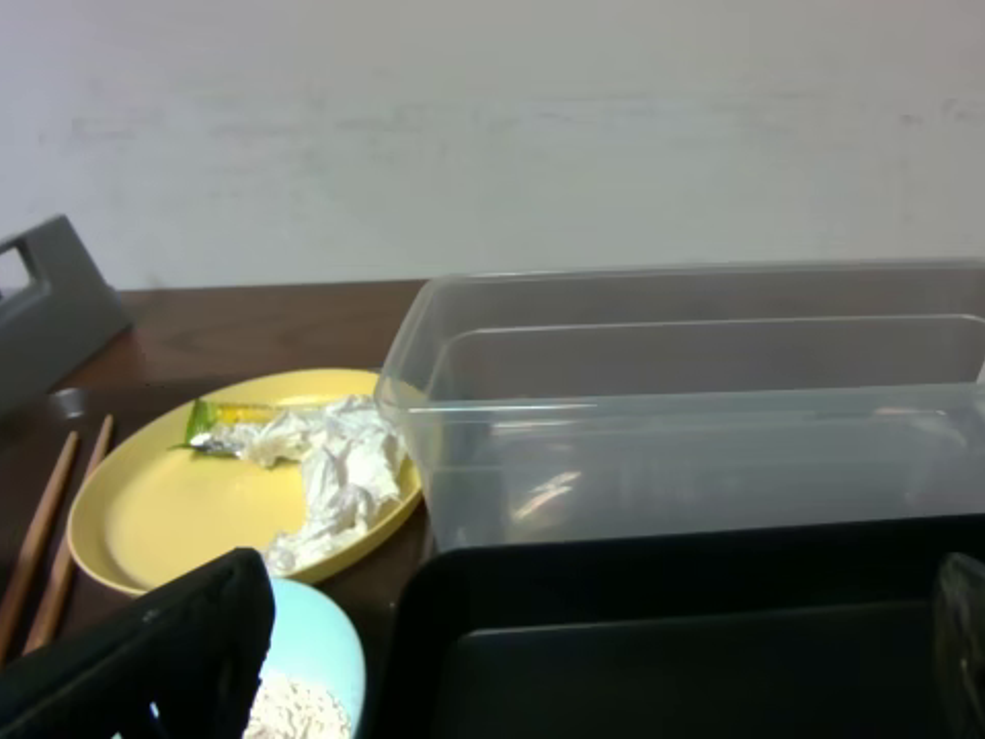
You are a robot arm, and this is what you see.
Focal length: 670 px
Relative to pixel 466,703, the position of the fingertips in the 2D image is higher.
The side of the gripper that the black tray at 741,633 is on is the right.
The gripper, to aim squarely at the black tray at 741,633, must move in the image down.
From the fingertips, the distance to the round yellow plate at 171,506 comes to 347 mm.
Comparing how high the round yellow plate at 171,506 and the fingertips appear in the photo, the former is higher.
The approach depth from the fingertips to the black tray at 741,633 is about 134 mm.
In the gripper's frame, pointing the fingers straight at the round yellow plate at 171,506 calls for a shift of 227 mm left and 145 mm down.
